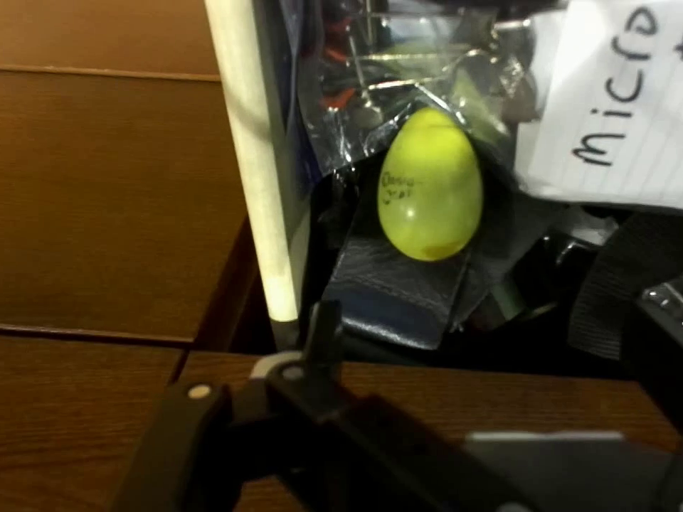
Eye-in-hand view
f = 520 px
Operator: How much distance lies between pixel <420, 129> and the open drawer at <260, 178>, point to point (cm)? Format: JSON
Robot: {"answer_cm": 5.5}
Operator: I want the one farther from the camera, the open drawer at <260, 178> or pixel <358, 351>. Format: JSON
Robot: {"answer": "pixel <358, 351>"}
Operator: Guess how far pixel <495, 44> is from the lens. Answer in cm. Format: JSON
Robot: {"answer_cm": 14.7}
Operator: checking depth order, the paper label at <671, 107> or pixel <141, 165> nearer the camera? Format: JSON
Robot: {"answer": "paper label at <671, 107>"}
